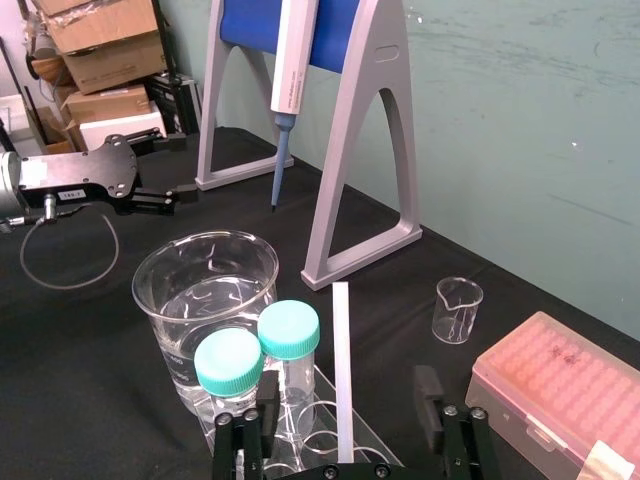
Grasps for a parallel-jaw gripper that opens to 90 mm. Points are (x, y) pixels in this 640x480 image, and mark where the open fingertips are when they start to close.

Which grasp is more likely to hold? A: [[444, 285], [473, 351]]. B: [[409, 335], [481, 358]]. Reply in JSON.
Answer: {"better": "A", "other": "misses"}

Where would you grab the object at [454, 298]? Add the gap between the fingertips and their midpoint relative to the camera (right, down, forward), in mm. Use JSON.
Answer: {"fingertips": [[420, 306], [487, 325]], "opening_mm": 60, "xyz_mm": [117, 63, 357]}

